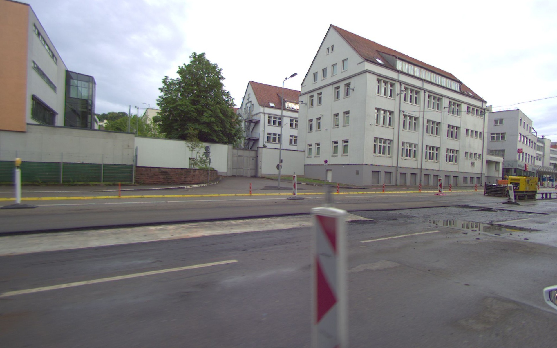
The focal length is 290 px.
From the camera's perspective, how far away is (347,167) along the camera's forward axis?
124 feet

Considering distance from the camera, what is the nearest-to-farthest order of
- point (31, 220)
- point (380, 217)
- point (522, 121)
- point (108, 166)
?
point (31, 220) < point (380, 217) < point (108, 166) < point (522, 121)

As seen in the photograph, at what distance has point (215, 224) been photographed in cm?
792

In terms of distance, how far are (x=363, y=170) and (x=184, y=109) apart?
24.3m

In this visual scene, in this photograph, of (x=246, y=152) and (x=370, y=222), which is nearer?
(x=370, y=222)

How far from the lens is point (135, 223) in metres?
7.57

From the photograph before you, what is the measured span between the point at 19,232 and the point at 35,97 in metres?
27.9

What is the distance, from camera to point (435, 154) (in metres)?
45.1

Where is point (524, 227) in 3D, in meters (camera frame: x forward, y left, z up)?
(8.11, -6.91, -1.40)

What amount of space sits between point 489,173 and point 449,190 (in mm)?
43022

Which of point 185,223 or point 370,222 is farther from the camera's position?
point 370,222

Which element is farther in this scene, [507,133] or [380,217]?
[507,133]

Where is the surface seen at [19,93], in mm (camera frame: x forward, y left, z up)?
(23445, 21465, 6543)

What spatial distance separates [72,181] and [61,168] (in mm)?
1197

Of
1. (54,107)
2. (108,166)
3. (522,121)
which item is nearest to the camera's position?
(108,166)

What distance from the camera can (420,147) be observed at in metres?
42.5

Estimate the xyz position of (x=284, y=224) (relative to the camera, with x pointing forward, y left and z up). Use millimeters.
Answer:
(8160, -103, -1339)

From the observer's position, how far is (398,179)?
40337mm

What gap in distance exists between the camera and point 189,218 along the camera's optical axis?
8352mm

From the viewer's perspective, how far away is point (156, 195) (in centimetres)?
1448

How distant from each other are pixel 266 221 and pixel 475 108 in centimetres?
5674

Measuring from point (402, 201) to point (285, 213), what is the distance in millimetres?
7572

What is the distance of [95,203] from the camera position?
1048 centimetres
